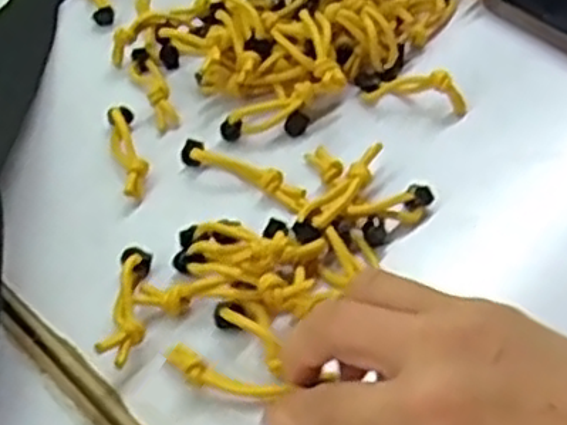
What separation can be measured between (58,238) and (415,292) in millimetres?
175

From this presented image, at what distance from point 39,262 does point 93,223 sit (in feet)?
0.097

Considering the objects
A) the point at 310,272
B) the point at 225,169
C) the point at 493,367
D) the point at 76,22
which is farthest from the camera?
the point at 76,22

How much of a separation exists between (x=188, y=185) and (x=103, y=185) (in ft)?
0.132

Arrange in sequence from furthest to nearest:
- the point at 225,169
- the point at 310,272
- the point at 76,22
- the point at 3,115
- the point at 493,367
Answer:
the point at 76,22 → the point at 3,115 → the point at 225,169 → the point at 310,272 → the point at 493,367

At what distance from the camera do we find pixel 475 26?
0.465 m

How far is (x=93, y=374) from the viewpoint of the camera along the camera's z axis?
323 millimetres

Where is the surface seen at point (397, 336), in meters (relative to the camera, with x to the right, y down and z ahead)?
(0.034, 0.038, 0.258)

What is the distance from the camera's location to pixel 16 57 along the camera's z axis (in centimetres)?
47.9

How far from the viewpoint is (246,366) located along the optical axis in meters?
0.318

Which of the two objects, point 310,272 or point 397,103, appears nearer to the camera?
point 310,272

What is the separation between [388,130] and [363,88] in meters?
0.028

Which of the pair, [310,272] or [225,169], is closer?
[310,272]

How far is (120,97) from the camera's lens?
0.444 metres

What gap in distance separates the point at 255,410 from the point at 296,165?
0.436ft

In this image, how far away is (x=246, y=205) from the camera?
381mm

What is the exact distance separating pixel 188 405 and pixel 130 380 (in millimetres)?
27

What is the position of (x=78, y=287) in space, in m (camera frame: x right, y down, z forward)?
(-0.086, 0.032, 0.352)

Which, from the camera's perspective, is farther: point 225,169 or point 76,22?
point 76,22

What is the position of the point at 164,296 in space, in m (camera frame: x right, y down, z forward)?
(-0.048, 0.034, 0.338)

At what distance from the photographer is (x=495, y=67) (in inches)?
17.38

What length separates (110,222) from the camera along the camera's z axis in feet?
1.239

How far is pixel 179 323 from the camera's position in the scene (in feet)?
1.106
